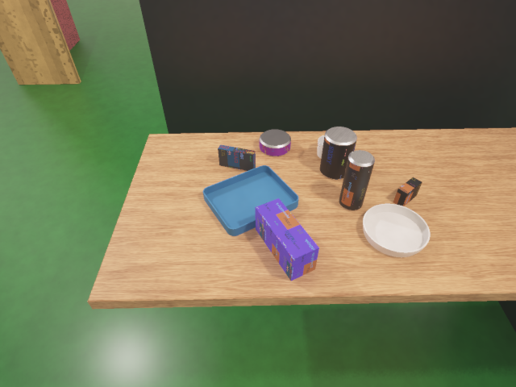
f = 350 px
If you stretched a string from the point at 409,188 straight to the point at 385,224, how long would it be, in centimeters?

approximately 10.2 centimeters

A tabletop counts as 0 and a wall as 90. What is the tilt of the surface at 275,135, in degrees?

approximately 0 degrees

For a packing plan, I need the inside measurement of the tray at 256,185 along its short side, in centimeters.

approximately 14.3 centimeters

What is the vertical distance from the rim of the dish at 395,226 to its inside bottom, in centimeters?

approximately 1.9 centimeters

